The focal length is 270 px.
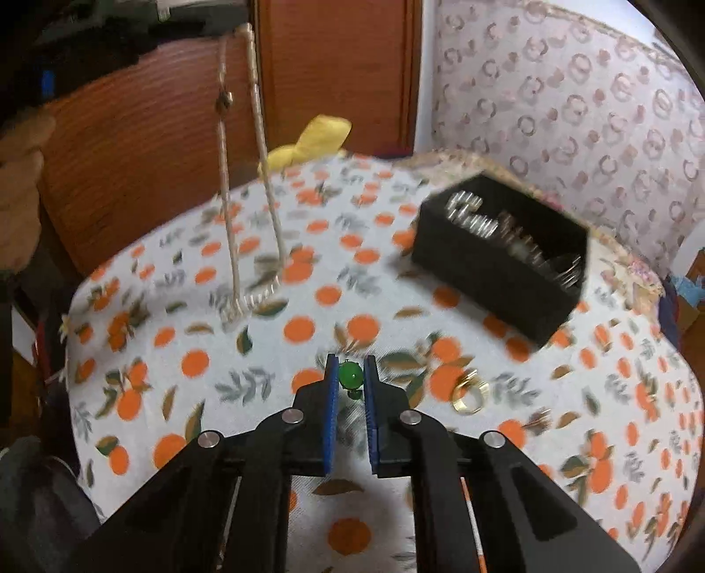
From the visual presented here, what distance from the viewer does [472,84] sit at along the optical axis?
1383 millimetres

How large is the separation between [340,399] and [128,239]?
79.9cm

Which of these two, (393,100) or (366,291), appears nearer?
(366,291)

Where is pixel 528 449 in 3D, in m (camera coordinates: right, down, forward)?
(0.104, 0.089, 0.116)

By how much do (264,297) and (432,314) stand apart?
0.124 m

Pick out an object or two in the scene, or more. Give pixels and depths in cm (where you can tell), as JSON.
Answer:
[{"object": "gold ring", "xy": [469, 397]}, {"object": "orange-print cloth", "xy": [176, 353], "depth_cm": 16.1}]

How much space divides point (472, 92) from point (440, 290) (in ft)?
6.927

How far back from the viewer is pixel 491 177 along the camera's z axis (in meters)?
0.233

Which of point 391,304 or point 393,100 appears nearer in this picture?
point 391,304

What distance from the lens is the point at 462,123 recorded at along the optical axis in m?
1.653

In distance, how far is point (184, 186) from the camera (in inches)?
25.11

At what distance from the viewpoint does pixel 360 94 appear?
2.733 feet

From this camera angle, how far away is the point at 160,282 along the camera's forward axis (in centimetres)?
21.0

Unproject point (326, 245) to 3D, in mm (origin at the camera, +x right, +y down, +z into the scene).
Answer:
(-22, -46, 238)

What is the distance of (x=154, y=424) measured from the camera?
0.408ft

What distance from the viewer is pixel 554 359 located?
154 mm

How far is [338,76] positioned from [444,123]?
1452 mm

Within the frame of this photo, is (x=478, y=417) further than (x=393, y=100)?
No
